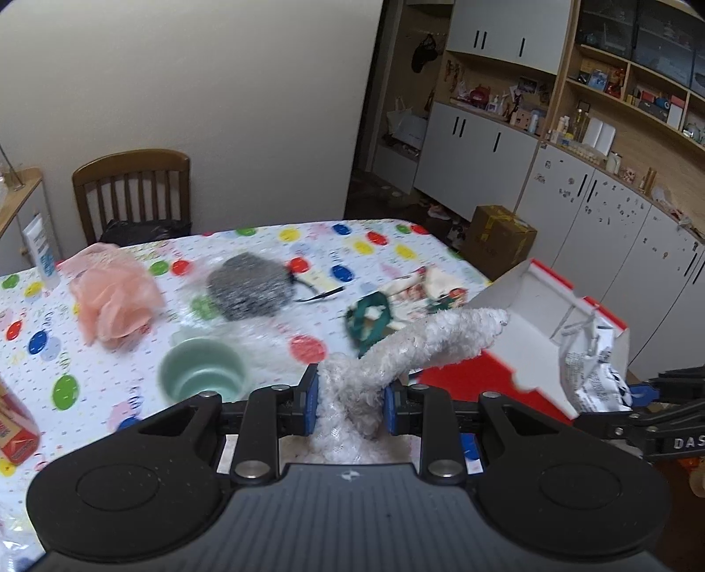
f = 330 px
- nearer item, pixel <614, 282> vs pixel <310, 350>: Pixel <310, 350>.
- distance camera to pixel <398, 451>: 11.4 cm.
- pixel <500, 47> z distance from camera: 155.8 cm.
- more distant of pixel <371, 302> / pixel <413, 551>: Pixel <371, 302>.
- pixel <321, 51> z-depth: 96.8 cm.
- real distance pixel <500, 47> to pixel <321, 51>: 144.9 cm.
